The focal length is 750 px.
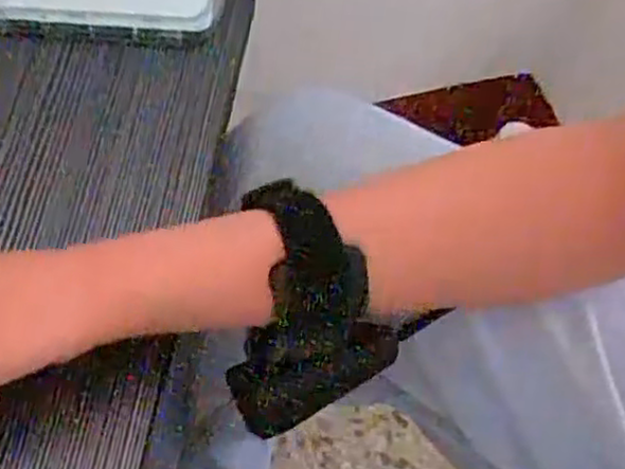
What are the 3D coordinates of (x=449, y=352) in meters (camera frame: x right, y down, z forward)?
(0.063, 0.057, 0.361)

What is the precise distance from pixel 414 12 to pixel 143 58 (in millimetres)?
449

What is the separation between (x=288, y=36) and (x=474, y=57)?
0.193 m

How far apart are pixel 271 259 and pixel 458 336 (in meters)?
0.127

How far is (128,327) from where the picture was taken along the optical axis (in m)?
0.255

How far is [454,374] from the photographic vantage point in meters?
0.364

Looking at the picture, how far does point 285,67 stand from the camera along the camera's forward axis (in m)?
0.787

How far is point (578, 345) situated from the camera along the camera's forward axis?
14.12 inches

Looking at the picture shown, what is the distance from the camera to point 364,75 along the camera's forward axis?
814 millimetres

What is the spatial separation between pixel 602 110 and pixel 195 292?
724 mm

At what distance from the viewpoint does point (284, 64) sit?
78.4 cm

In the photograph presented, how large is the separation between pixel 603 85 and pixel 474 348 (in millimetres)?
582

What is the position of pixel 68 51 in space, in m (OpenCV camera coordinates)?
(-0.117, -0.086, 0.360)

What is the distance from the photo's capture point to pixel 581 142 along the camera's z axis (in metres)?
0.318

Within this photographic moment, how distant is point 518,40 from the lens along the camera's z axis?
32.19 inches

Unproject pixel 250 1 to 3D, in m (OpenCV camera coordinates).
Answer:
(-0.034, -0.113, 0.398)

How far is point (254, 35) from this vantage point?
29.24 inches
